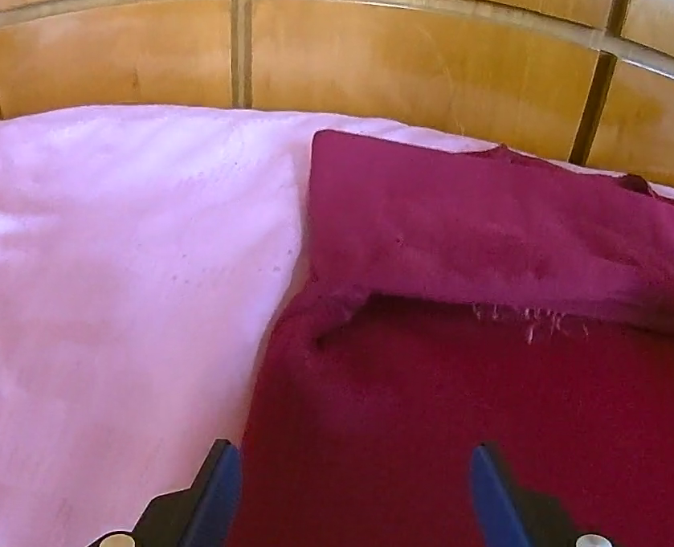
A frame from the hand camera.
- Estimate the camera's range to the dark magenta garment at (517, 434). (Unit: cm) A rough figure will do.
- Somewhere near 20 centimetres.
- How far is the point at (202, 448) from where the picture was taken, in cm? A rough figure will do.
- Roughly 20 centimetres from the viewpoint.
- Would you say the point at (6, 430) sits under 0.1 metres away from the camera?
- no
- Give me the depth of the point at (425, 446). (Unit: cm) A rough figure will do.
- Estimated at 20 centimetres.
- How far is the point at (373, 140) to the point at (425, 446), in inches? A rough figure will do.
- Around 10 inches.
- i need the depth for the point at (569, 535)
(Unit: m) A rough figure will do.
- It's about 0.07 metres away.
